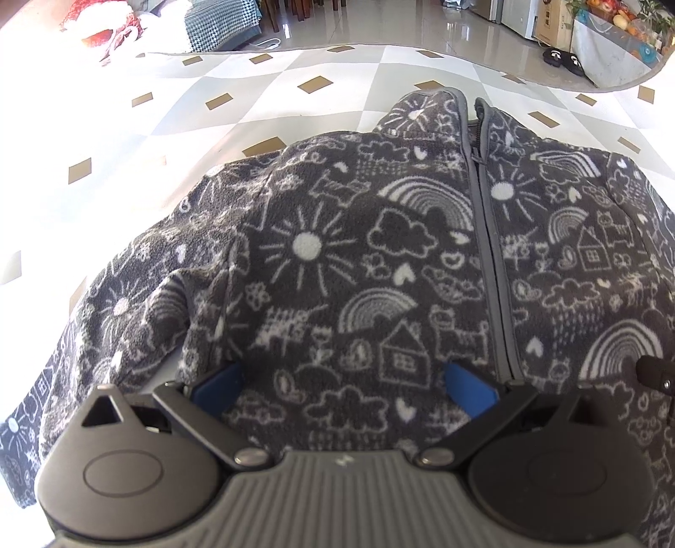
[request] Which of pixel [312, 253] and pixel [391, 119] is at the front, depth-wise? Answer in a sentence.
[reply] Pixel [312, 253] is closer.
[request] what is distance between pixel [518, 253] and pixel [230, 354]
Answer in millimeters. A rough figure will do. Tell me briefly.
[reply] 174 millimeters
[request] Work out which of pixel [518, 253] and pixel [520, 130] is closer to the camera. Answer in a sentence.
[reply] The nearer one is pixel [518, 253].
